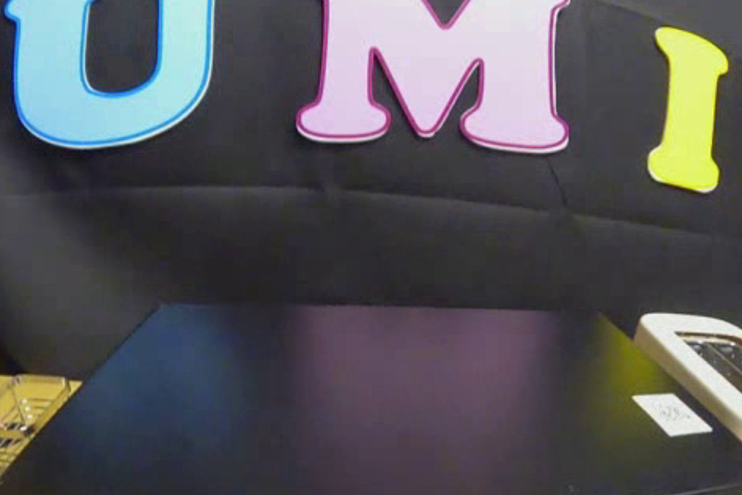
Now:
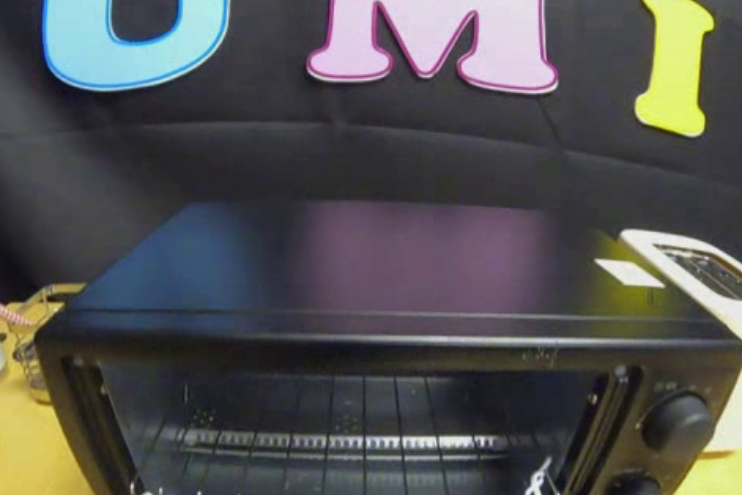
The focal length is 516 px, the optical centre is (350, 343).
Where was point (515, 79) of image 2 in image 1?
[522, 137]
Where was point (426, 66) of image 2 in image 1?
[426, 124]
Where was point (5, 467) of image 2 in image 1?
out of view
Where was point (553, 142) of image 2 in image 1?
[560, 205]
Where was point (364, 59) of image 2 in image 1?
[359, 115]
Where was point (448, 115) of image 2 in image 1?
[448, 178]
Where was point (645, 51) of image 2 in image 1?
[658, 99]
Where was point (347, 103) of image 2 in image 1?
[340, 165]
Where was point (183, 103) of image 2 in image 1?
[163, 163]
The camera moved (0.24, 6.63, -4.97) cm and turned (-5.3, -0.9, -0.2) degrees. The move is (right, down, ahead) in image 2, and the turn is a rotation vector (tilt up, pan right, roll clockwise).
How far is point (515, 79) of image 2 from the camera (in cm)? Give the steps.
Match in image 1: (522, 137)
Lens distortion: too large to triangulate
Depth by eye ≈ 62.8 cm
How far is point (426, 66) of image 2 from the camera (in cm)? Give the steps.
Match in image 1: (426, 124)
Lens distortion: too large to triangulate
Depth by eye ≈ 61.6 cm
